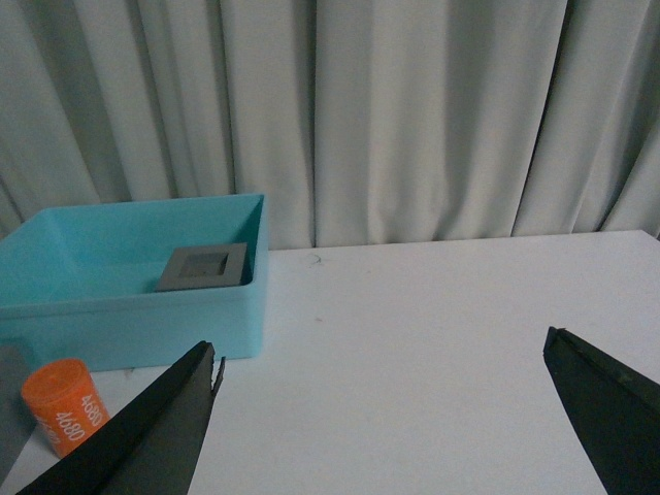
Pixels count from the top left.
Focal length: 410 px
How far would I have to move to get from the cylinder at (65, 405) to pixel (324, 141) in a straight line? (in inches) Digits only.
Answer: 16.2
Estimate depth: pixel (562, 35). (in inches) Digits only.
Answer: 19.9
Depth estimate for the cylinder at (65, 405), please. (in inches) Digits only.
Answer: 12.9
Estimate the real-world distance between pixel (311, 122) and pixel (422, 431). (in inches) Digits only.
Answer: 15.8
Quick one: depth of pixel (427, 143)? (in inches) Digits only.
Answer: 23.0
